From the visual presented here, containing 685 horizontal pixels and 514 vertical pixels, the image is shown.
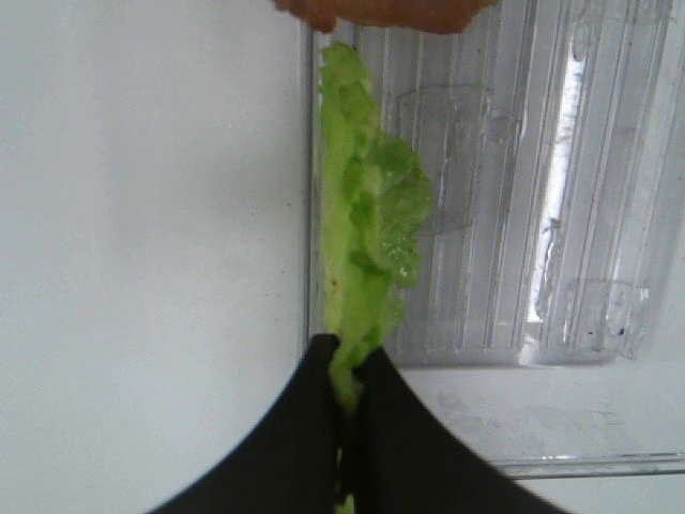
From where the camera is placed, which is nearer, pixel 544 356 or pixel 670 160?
pixel 670 160

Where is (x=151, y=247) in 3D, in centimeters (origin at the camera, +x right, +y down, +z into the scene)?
(-6.5, 0.5, 18.1)

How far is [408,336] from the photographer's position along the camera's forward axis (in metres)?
0.200

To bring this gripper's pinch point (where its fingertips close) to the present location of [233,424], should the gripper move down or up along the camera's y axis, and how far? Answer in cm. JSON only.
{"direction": "down", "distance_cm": 4.2}

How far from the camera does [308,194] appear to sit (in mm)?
181

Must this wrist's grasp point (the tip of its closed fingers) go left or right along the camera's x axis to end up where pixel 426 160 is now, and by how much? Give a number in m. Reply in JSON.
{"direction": "right", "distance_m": 0.030}

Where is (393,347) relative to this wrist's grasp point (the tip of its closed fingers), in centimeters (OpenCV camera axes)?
(2.0, 1.2, 8.0)

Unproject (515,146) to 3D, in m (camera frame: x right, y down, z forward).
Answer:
(0.060, -0.030, 0.182)

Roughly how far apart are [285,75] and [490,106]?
69mm

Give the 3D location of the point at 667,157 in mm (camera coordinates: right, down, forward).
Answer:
(113, -26, 185)

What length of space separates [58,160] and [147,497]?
13.4 cm

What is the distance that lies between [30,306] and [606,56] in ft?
0.694

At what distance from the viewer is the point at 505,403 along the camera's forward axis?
21.2 centimetres

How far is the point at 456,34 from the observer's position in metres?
0.169

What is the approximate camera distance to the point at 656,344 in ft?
0.689

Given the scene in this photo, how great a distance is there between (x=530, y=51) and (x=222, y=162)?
10.7 centimetres

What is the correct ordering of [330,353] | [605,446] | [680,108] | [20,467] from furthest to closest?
[605,446]
[20,467]
[680,108]
[330,353]

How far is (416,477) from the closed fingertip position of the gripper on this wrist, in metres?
0.055

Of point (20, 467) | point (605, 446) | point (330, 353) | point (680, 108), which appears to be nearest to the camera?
point (330, 353)

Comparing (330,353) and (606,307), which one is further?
(606,307)

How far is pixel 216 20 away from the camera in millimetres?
163

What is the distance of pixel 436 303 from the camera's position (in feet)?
0.647

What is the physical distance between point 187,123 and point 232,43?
0.029 metres

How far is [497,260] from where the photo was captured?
7.63 inches

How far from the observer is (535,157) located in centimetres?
18.4

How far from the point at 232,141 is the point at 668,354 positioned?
18.7cm

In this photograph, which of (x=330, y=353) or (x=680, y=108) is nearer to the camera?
(x=330, y=353)
